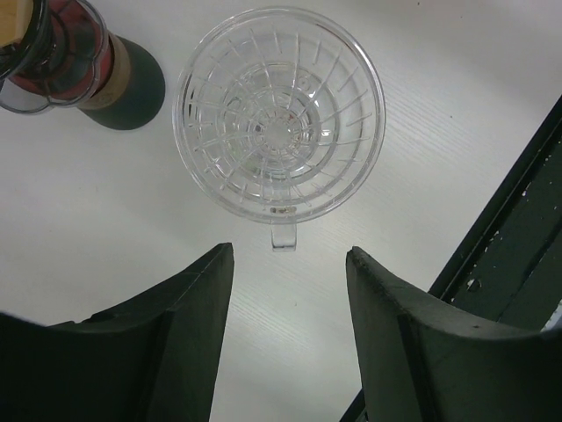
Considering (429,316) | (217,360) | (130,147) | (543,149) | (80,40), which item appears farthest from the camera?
(543,149)

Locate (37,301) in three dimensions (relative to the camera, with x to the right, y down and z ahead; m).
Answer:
(-0.280, 0.101, 0.383)

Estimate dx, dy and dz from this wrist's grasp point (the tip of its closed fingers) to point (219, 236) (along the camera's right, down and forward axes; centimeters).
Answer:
(-7.4, 0.9, 23.6)

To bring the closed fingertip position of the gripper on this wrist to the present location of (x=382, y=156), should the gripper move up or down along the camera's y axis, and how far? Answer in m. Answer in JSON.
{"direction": "up", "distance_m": 0.080}

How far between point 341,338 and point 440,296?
0.129 m

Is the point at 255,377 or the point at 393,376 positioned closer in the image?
the point at 393,376

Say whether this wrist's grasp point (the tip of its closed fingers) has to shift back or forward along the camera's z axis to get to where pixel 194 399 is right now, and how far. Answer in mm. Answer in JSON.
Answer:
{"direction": "back", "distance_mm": 55}

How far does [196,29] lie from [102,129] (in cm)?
14.6

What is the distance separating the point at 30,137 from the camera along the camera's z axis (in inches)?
14.27

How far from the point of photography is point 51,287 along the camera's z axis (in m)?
0.382

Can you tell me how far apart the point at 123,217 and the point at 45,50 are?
0.197m

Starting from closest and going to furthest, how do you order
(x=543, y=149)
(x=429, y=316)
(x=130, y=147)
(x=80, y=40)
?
1. (x=429, y=316)
2. (x=80, y=40)
3. (x=130, y=147)
4. (x=543, y=149)

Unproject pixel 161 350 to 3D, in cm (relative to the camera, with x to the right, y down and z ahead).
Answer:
(-2.6, 2.9, 7.0)

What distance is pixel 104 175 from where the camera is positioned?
0.371 meters

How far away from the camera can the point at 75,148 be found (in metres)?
0.366

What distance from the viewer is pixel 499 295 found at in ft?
1.331

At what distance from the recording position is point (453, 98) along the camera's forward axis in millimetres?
380

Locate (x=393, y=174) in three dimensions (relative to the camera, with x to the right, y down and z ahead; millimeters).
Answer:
(122, -42, 387)

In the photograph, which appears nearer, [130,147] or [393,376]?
[393,376]

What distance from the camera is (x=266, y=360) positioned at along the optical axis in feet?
1.328

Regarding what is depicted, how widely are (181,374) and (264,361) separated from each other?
1.147ft

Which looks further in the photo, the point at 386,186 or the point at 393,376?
the point at 386,186

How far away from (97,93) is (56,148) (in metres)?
0.145

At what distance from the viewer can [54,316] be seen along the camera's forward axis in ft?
1.266

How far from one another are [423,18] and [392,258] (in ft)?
0.878

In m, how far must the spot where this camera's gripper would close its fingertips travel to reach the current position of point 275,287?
0.255

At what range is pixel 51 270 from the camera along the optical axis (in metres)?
0.380
